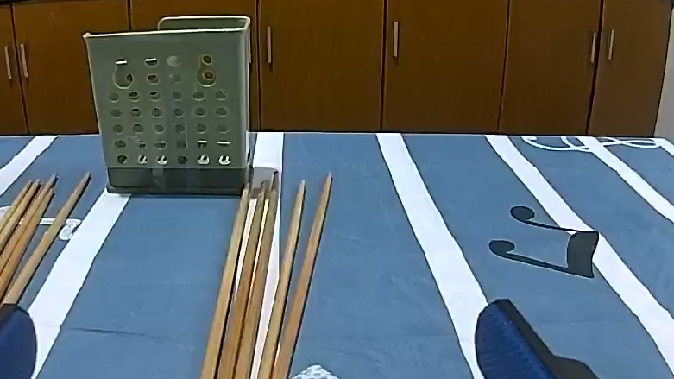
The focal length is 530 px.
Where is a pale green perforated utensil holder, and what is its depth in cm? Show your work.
Location: (172, 95)
Endpoints: (94, 106), (247, 105)
Apparent span = sqrt((247 - 94)^2 + (106 - 105)^2) = 153 px
Actual span: about 13.1 cm
Distance = focal length * actual span / apparent span = 530 * 13.1 / 153 = 45.4 cm
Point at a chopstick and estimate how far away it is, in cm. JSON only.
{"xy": [296, 216], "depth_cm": 41.6}
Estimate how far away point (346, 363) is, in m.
0.27
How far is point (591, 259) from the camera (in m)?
0.34
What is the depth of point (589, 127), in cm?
166.9
